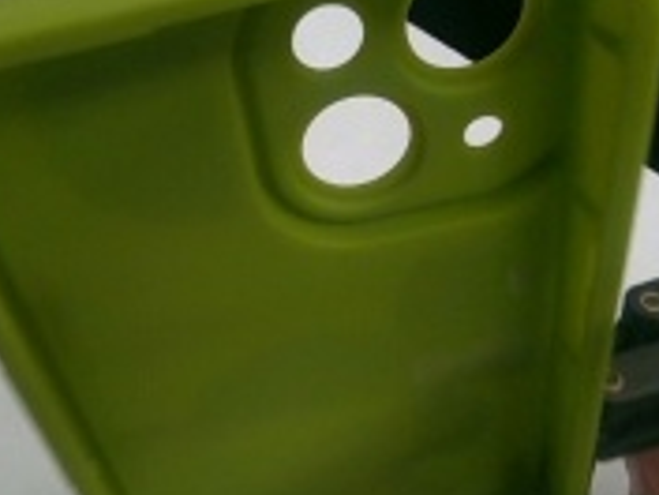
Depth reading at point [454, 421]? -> About 13.2 centimeters
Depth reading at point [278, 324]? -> About 11.3 centimeters
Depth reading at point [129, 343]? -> About 10.8 centimeters
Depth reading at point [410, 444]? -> About 13.3 centimeters
